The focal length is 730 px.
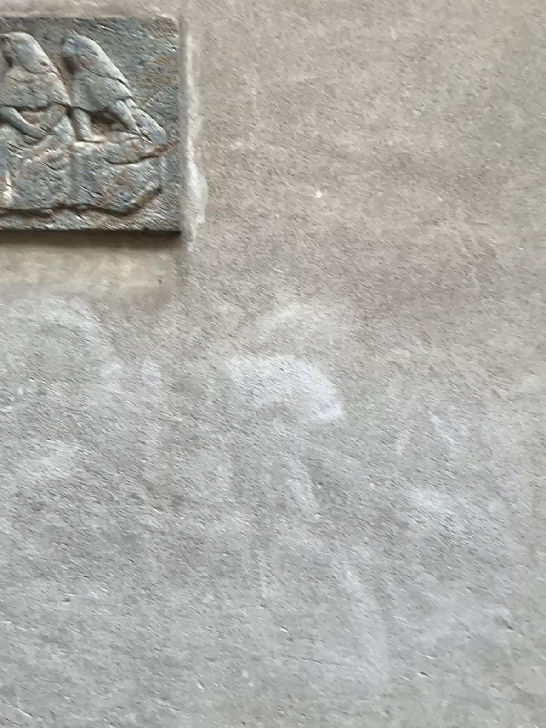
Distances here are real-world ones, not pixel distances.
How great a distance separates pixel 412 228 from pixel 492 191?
251 millimetres

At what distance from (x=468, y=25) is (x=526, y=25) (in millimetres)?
168

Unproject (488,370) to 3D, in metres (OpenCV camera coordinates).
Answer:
(0.60, 0.02, 2.02)

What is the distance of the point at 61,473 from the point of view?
6.60 feet

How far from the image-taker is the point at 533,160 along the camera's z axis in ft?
6.67

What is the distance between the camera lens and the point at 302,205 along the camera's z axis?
2025mm

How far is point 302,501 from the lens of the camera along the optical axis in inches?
79.7

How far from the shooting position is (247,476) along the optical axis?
2.02 metres

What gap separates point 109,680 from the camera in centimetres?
202

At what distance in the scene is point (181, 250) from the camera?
2011 millimetres

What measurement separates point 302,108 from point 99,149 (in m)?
0.57

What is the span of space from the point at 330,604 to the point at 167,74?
1521mm

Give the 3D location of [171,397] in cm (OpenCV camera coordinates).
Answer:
(-28, 9, 202)

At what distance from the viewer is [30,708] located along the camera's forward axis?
2.01 meters

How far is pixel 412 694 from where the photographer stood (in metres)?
2.01

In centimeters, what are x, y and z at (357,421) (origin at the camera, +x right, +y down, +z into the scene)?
(23, 16, 202)

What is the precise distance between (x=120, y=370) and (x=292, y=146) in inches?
30.8

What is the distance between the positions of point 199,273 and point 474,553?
42.4 inches
